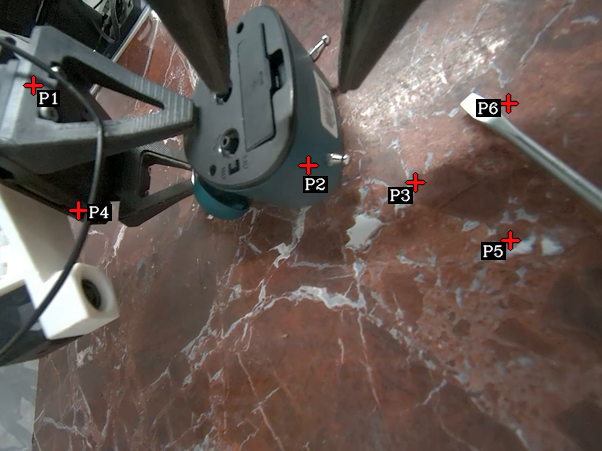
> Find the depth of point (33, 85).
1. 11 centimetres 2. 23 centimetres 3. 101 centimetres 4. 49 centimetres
1. 11 centimetres
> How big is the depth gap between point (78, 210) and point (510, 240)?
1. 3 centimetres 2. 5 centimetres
2. 5 centimetres
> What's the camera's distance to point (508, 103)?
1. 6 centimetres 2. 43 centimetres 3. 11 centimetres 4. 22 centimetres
3. 11 centimetres
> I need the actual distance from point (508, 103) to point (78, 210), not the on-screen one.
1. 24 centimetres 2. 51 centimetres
1. 24 centimetres
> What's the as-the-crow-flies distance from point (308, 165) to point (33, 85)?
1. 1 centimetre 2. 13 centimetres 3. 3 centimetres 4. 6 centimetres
2. 13 centimetres
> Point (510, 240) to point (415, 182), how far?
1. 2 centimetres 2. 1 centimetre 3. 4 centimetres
3. 4 centimetres
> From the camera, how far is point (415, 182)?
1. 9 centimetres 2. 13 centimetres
2. 13 centimetres
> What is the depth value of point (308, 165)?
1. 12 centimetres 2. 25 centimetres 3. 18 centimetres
1. 12 centimetres
